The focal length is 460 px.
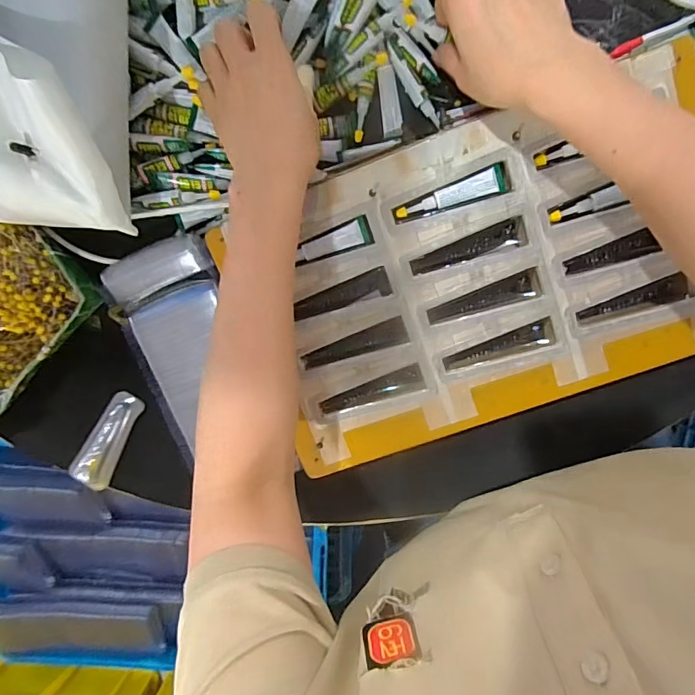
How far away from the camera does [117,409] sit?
444 mm

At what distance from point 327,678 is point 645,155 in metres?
0.34

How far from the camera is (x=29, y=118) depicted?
1.037 feet

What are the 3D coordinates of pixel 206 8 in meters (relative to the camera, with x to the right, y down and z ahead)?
(-0.103, -0.252, 0.370)

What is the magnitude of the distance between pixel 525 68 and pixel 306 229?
181 millimetres

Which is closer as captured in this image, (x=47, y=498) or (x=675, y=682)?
(x=675, y=682)

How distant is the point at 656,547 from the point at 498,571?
7.8 cm

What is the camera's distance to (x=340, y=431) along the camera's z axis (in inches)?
15.47

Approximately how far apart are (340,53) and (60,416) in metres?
0.41

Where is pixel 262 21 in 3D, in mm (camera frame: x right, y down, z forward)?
(-56, -220, 333)

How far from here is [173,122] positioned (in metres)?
0.40

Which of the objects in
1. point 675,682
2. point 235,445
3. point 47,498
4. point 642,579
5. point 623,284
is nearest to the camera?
point 675,682

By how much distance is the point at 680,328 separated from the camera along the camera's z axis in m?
0.35

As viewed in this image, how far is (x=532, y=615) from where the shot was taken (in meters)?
0.20

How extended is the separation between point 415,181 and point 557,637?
30.6cm

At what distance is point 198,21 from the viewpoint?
1.241 feet

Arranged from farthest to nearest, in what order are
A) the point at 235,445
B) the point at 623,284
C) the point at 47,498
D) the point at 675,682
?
the point at 47,498
the point at 623,284
the point at 235,445
the point at 675,682

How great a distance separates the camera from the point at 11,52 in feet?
0.99

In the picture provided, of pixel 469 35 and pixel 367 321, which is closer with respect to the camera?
pixel 469 35

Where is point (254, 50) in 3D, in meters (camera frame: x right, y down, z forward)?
(-0.061, -0.200, 0.332)

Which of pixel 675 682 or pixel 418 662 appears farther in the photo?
pixel 418 662

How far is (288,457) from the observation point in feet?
1.03

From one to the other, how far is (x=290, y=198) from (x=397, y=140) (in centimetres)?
12.1
